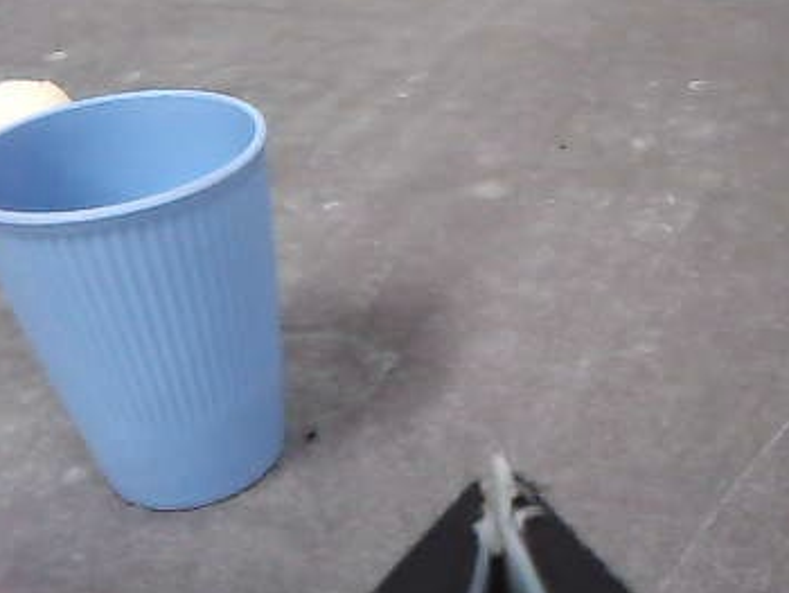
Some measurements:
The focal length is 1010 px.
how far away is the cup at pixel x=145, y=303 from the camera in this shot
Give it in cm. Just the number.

26.3

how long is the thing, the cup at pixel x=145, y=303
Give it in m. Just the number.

0.125

